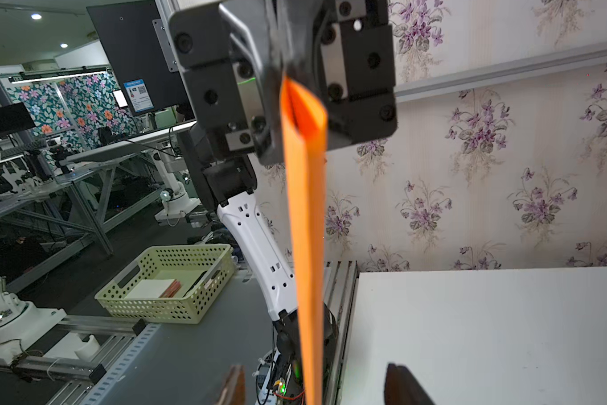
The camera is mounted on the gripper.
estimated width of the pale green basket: 12.6 inches
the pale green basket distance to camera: 36.5 inches
